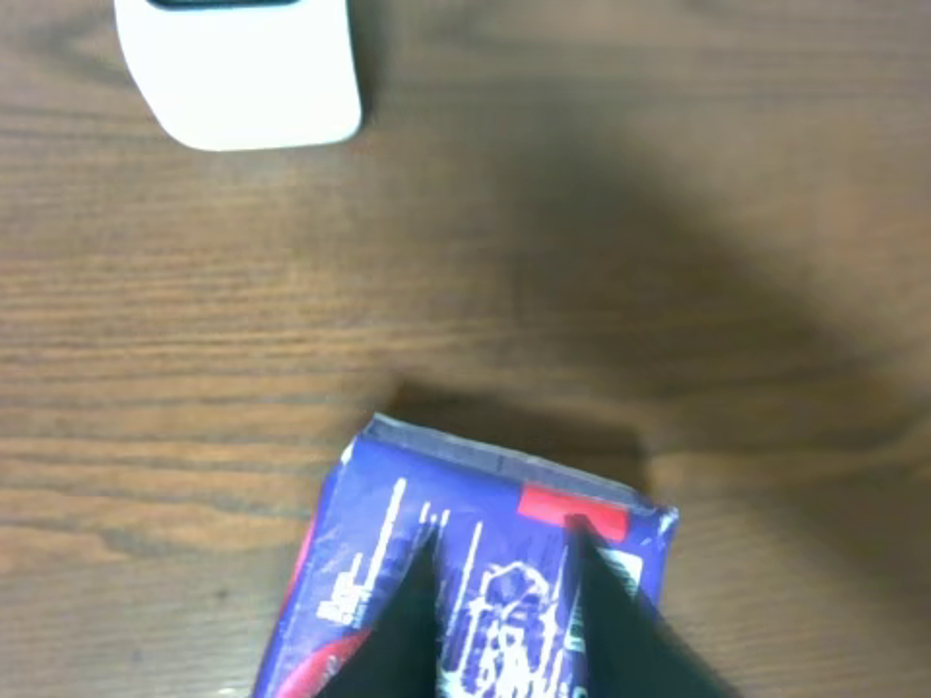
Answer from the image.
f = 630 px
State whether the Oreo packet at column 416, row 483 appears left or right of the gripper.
left
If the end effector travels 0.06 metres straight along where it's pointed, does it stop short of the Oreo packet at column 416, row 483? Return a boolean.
true
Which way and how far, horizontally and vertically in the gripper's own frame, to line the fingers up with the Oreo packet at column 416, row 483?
0.026 metres to the left, 0.059 metres down
